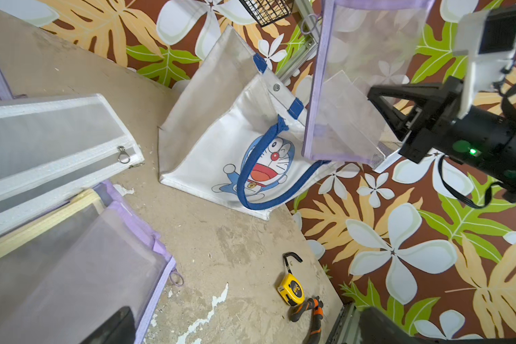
up-down alignment to the canvas bag at (230, 109), tool frame:
3.6 centimetres up
the canvas bag at (230, 109) approach-axis distance ahead of gripper:
29.3 centimetres
the canvas bag at (230, 109) lateral offset from jaws:
2.6 centimetres to the left
